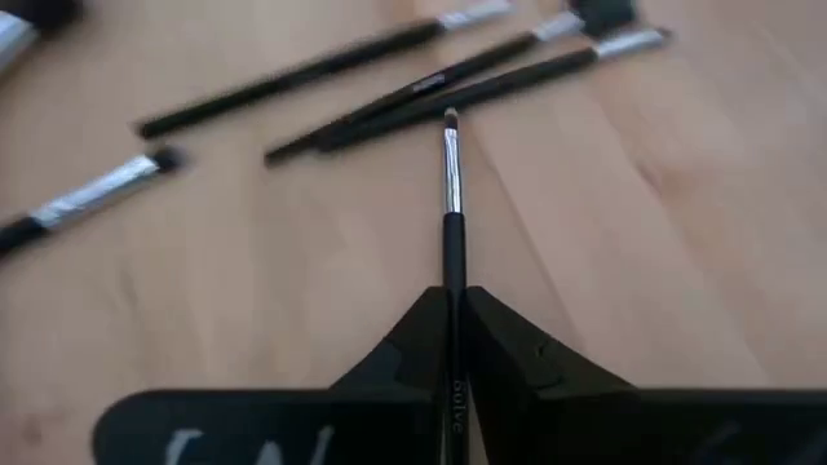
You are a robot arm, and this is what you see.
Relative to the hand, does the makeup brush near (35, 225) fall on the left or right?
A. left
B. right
A. left
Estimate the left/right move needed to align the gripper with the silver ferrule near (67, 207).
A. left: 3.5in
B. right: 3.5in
A. left: 3.5in
